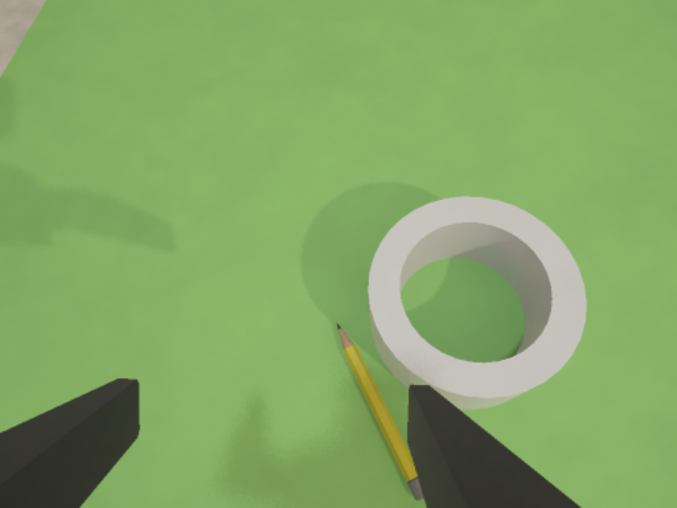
if the hand moves 20 cm straight ahead, does it still fall short of the pencil
Answer: no
Sideways, where's the pencil compared to the fingertips?
Answer: Best guess: 4.1 cm to the right.
Is point (444, 53) to your left, gripper-wise?
Answer: no
Tool tip moves 7 cm along its heading. Still short of the roll of tape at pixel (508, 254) afterwards?
Answer: yes
After going 9.7 cm forward, am I still short of point (610, 172)?
Answer: yes
What left-right shift would put the TCP in line with point (610, 172)?
Answer: It comes to 20.0 cm to the right.
Does the roll of tape appear on the left or right relative to the tool tip?
Answer: From what I can see, right.
how far do I still have to push forward to be even with point (444, 53)
Answer: That'd be 26.5 cm.
